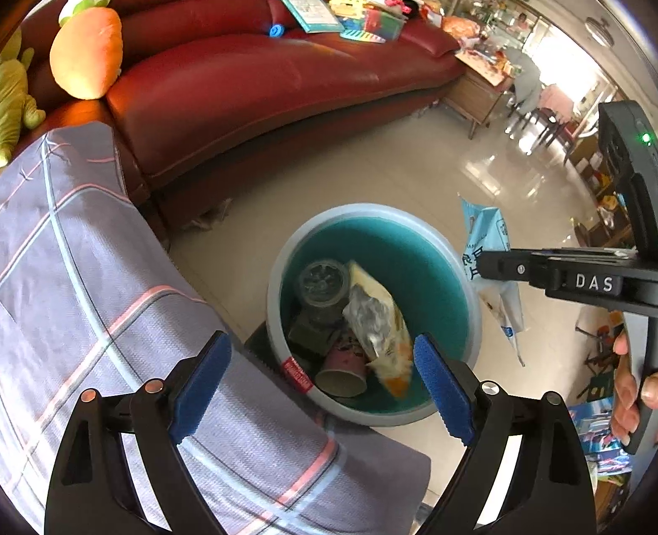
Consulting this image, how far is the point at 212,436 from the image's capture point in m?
0.107

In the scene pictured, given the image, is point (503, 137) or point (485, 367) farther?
point (503, 137)

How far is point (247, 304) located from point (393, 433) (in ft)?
1.688

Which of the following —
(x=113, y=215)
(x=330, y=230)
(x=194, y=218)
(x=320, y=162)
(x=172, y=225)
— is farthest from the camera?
(x=320, y=162)

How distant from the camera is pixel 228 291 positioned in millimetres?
623

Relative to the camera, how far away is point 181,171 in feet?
1.312

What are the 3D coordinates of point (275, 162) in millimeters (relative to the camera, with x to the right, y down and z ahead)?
(-144, -285, 643)

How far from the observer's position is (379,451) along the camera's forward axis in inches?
5.92

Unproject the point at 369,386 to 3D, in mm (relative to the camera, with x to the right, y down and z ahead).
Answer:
(58, 167, 330)

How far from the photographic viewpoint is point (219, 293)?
0.613 m

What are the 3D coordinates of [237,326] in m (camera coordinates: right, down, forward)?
(-0.223, 0.144, 0.592)

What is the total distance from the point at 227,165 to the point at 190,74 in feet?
0.826

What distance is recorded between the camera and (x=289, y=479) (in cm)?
10.6

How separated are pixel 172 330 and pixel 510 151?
2.389 m

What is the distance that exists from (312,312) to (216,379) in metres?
0.204

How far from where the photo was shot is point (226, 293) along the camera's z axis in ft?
2.028

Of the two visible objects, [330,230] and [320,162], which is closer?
[330,230]

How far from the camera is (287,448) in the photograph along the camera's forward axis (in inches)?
4.53

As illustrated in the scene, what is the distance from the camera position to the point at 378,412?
196 millimetres

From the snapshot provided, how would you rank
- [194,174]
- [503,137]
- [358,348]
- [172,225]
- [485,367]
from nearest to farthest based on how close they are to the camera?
[358,348] → [194,174] → [172,225] → [485,367] → [503,137]

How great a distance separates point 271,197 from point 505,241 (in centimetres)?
72.8

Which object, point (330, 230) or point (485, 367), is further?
point (485, 367)

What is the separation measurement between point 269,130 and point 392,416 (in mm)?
572
